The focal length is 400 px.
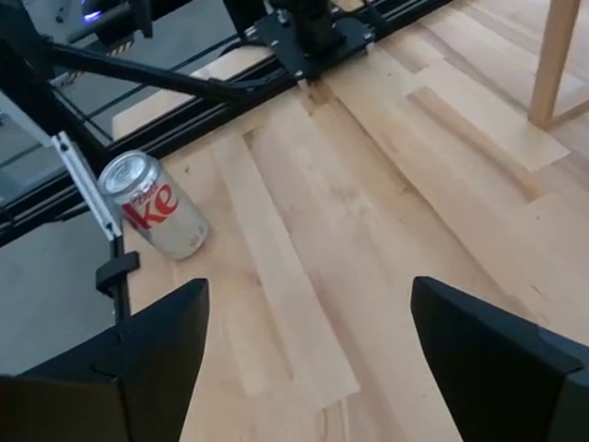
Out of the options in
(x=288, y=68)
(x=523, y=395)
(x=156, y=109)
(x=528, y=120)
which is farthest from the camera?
(x=156, y=109)

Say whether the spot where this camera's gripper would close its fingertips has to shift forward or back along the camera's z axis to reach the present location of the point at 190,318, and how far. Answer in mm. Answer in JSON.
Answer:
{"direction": "back", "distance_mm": 23}

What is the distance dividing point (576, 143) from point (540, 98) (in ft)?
0.176

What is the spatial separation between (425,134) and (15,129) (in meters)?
3.336

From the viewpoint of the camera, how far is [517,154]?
397mm

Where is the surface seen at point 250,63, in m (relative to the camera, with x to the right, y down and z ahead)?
(-0.072, -0.258, 0.649)

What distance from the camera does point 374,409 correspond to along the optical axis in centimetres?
30.5

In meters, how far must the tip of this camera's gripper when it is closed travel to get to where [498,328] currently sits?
0.047

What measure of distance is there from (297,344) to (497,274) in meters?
0.179

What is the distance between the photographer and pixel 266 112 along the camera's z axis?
0.563 meters

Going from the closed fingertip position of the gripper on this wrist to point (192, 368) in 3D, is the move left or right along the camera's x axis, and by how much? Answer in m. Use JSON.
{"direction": "left", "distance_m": 0.029}

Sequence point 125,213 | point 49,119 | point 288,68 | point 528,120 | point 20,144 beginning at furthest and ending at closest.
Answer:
1. point 20,144
2. point 288,68
3. point 49,119
4. point 528,120
5. point 125,213

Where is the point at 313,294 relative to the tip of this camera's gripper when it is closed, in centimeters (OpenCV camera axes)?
(1.2, 5.0, 26.8)

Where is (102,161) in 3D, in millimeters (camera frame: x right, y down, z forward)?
(-270, -84, 548)

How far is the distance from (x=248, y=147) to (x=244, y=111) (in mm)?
79

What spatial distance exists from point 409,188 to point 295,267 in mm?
142

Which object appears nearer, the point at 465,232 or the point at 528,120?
the point at 465,232

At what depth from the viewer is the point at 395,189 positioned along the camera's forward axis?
418mm

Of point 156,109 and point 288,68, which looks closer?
point 288,68

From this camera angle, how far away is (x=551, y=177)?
1.222 feet

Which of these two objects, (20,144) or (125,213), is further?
(20,144)

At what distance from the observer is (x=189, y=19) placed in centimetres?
291.9

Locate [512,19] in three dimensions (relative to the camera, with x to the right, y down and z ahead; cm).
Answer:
(27.5, -25.5, 51.4)

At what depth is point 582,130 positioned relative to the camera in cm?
39.0

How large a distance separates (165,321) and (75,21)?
1.003m

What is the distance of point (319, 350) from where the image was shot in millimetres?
344

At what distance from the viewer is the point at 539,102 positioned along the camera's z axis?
0.387 m
